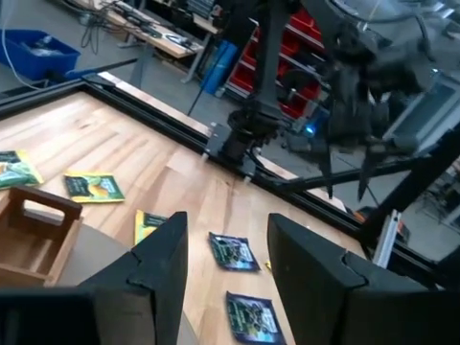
pre-approach end effector alignment for the wooden tray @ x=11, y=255:
Left 19.6 cm, down 12.1 cm.
the wooden tray depth along approach from the gripper tips:
15.9 cm.
lateral correction for the green-yellow packet @ x=5, y=169:
Left.
